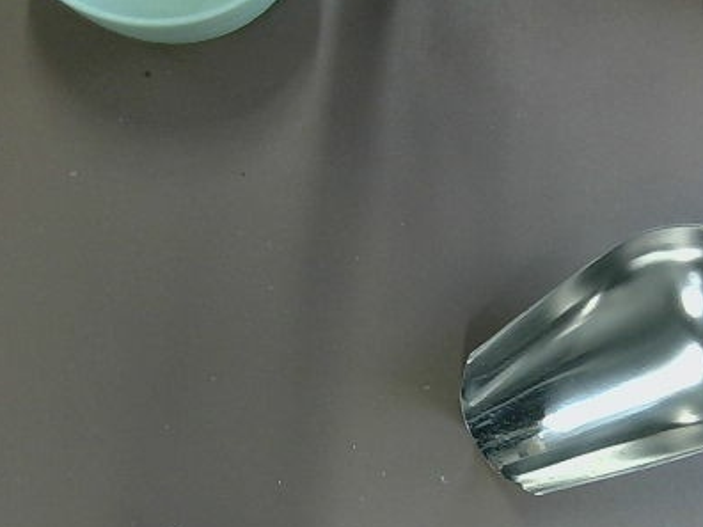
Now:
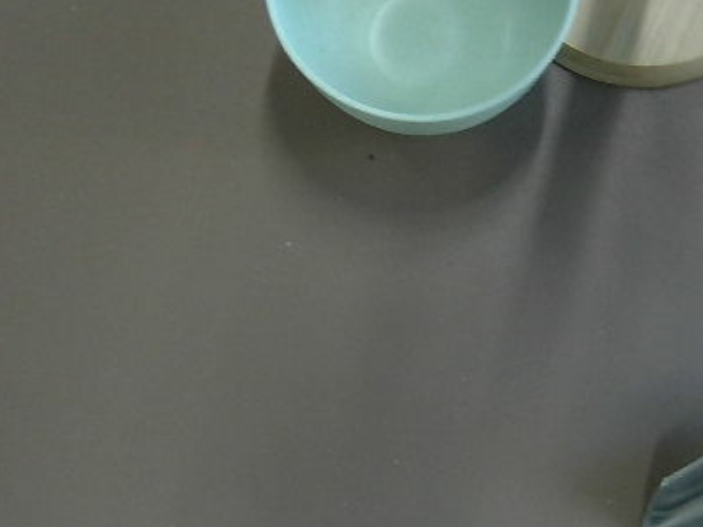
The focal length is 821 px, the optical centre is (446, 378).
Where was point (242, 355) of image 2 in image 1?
[41, 291]
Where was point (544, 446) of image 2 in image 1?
[358, 341]
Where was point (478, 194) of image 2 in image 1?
[262, 98]
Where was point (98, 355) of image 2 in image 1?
out of view
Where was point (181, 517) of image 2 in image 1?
[2, 461]
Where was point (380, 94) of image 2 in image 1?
[144, 5]
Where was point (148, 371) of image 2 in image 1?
out of view
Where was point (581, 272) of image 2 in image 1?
[375, 165]
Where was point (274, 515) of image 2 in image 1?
[97, 446]
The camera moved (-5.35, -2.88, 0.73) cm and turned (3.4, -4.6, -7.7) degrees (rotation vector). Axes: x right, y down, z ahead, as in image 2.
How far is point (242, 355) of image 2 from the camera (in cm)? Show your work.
In image 1: (41, 291)
Lens distortion: small
With the camera's turn undone = (41, 291) rotated by (-3.4, 4.6, 7.7) degrees = (133, 295)
Shift in x = 133 - 242 = -109 px
Pixels from centre = 133 - 446 = -313 px
Depth = (focal length × move right - pixels from centre × move ahead) / shift = (821 × (-5.35) - (-313) × 0.73) / (-109) = (-4392.35 - (-228.49)) / (-109) = -4163.86 / (-109) = 38.2 cm
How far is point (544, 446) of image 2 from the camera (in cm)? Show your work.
In image 1: (358, 341)
Lens distortion: small
With the camera's turn undone = (358, 341) rotated by (-3.4, 4.6, 7.7) degrees = (427, 383)
Shift in x = 427 - 544 = -117 px
Pixels from centre = 427 - 446 = -19 px
Depth = (focal length × move right - pixels from centre × move ahead) / shift = (821 × (-5.35) - (-19) × 0.73) / (-117) = (-4392.35 - (-13.87)) / (-117) = -4378.48 / (-117) = 37.4 cm
